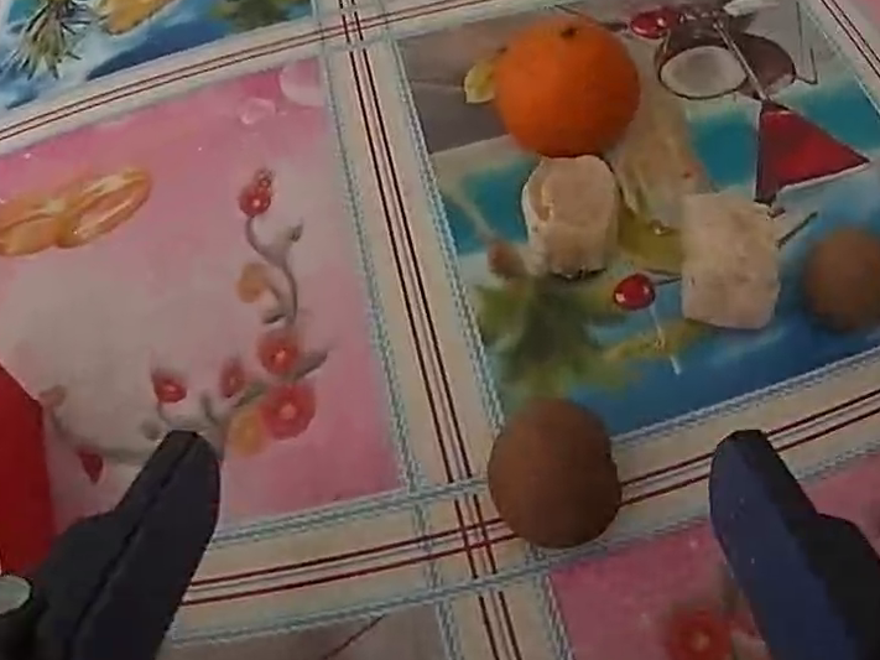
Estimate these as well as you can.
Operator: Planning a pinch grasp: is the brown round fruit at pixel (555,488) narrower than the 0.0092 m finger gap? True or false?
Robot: false
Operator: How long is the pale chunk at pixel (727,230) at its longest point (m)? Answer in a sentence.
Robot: Tip to tip, the pale chunk at pixel (727,230) measures about 0.027 m.
